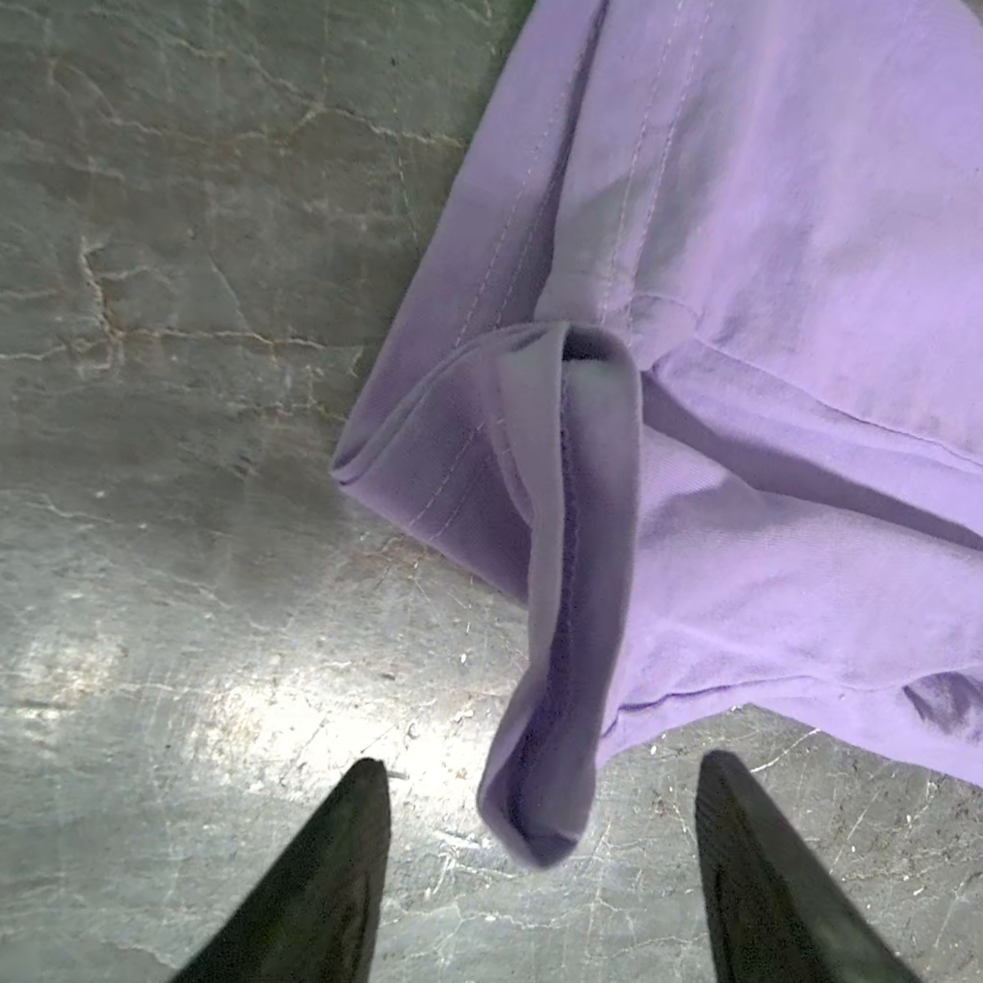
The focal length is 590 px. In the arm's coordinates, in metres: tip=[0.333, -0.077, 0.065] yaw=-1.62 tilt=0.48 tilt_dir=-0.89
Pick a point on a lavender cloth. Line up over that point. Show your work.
Lavender cloth: at (814, 390)
Going straight down, the gripper lands at: (457, 652)
Error right in the image ≈ 0.094 m
Error up in the image ≈ 0.059 m
Image right, in the arm's axes = (cos(yaw), sin(yaw)) = (cos(-1.62), sin(-1.62)) = (-0.049, -0.999)
Image up, in the arm's axes = (-sin(yaw), cos(yaw)) = (0.999, -0.049)
Move = error right × image right + error up × image up = 0.094 × (-0.049, -0.999) + 0.059 × (0.999, -0.049) = (0.054, -0.097) m
New position = tip + move = (0.333, -0.077) + (0.054, -0.097) = (0.387, -0.174) m
Length of the move = √(0.054² + (-0.097)²) = 0.111 m
Lined up already (within 0.02 m)? 0.111 ≥ 0.02, so no
